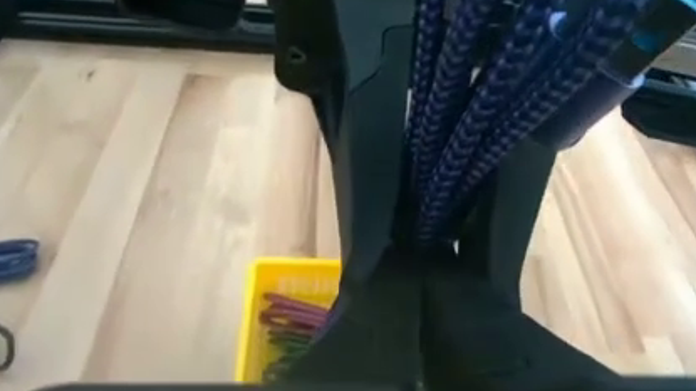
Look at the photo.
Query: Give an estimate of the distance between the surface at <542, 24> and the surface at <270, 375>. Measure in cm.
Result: about 26.9 cm
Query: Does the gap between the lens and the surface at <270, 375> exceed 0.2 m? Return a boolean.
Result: true
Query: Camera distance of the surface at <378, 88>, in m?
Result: about 0.105 m
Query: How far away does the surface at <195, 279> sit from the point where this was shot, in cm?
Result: about 37.1 cm
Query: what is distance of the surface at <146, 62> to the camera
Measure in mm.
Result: about 519 mm
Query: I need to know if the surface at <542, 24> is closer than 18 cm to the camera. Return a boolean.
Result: true
